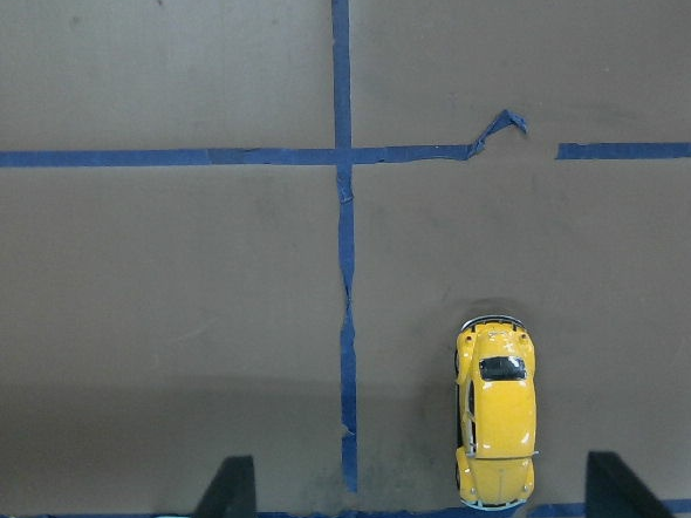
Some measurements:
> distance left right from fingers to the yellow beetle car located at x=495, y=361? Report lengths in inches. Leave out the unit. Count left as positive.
-2.3
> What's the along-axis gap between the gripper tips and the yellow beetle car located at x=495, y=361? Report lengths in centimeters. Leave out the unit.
16.1
